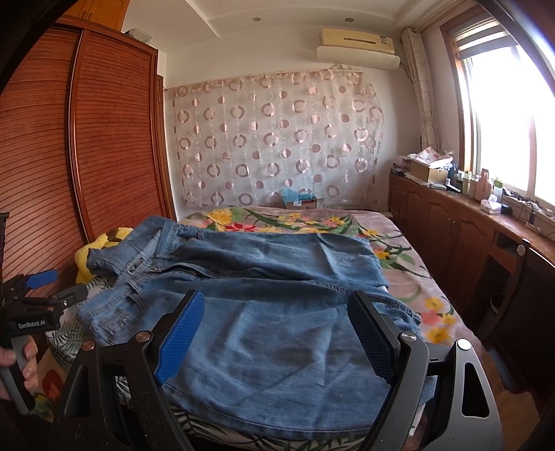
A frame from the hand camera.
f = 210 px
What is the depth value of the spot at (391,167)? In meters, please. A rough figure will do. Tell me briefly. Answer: Looks like 1.9 m.
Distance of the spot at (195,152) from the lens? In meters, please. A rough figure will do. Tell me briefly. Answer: Roughly 2.1 m.
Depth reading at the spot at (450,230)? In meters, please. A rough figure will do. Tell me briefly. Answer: Close to 1.0 m.
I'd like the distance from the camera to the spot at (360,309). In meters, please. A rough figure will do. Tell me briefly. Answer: 0.1 m from the camera.
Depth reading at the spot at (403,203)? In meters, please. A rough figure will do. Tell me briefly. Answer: About 1.7 m from the camera.
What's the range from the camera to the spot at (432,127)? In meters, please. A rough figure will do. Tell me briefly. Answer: 1.4 m from the camera.
